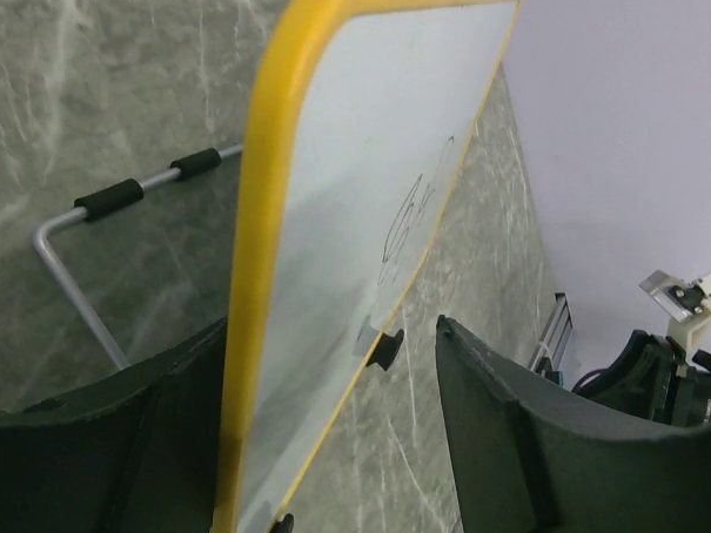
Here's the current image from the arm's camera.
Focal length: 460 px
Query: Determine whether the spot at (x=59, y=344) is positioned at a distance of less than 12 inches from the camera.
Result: Yes
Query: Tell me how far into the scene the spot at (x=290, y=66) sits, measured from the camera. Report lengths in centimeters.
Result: 6 centimeters
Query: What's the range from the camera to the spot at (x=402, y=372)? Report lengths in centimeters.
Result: 38 centimeters
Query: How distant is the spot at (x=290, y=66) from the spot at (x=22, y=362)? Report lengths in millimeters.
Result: 170 millimeters
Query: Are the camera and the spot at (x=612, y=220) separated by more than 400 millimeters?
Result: Yes
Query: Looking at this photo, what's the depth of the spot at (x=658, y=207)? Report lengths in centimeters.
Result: 69 centimeters
